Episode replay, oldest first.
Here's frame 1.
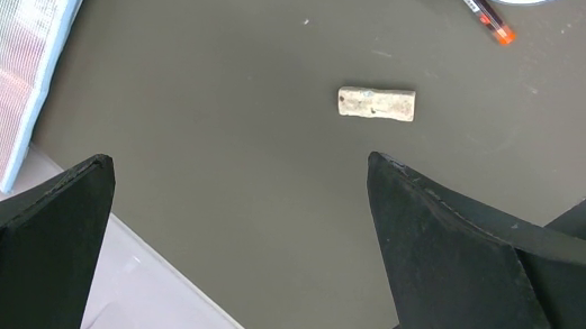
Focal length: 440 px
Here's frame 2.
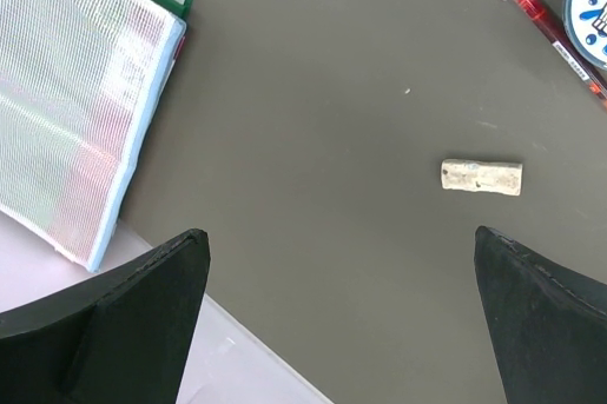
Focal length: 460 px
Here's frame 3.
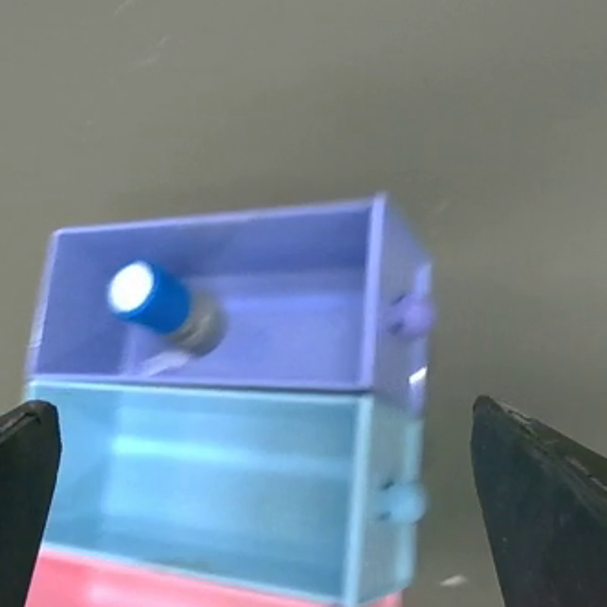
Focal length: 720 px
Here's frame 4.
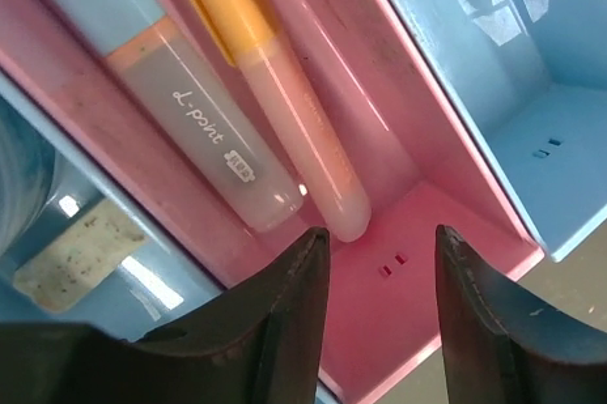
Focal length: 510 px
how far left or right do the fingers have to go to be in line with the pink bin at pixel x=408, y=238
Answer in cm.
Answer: right by 1.1 cm
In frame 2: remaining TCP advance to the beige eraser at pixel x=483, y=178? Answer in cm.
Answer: 12.7 cm
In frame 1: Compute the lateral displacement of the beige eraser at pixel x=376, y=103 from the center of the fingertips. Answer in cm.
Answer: right by 10.1 cm
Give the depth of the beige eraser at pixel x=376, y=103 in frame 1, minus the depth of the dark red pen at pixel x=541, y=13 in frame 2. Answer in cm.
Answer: 4.6 cm
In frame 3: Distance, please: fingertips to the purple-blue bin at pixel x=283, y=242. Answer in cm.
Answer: 18.4 cm
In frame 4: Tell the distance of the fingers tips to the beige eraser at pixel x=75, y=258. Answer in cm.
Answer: 10.0 cm
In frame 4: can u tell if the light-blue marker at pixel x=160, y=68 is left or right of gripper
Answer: left
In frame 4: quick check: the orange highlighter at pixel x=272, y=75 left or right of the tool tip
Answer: left
